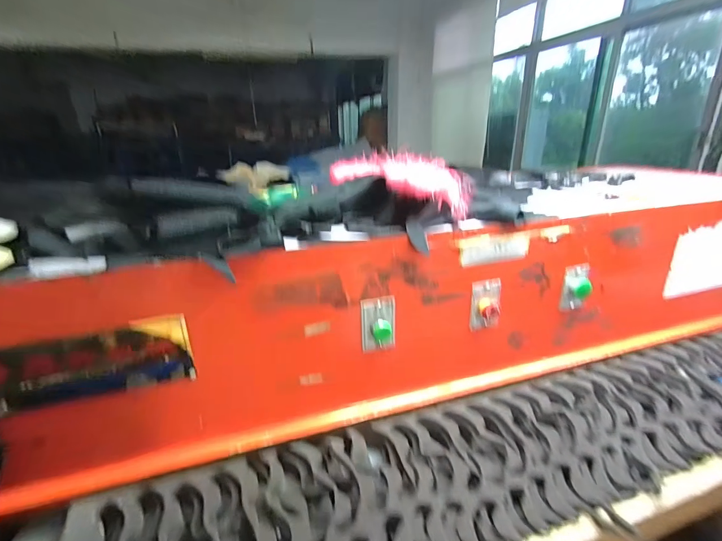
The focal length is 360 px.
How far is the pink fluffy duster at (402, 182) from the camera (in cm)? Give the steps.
Edges: (332, 163), (470, 204)
Physical span ≈ 27.5 cm
Apparent span = √((470 − 332)² + (204 − 163)²) = 144 px
Depth = focal length × physical span ÷ apparent span = 360 × 27.5 ÷ 144 = 68.8 cm
